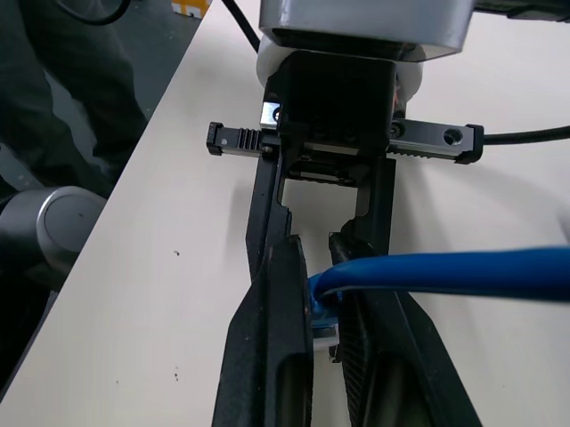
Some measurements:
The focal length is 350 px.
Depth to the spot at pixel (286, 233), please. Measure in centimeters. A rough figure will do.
I'd say 12 centimeters.
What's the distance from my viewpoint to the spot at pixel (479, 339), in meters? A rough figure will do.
Maybe 0.14 meters.
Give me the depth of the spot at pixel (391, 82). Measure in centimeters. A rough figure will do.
Around 11 centimeters.
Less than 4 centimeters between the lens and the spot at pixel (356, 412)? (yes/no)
No.
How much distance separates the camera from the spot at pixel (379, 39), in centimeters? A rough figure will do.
Depth: 7 centimeters.
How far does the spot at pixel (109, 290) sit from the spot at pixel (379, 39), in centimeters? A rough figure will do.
Estimated: 15 centimeters.
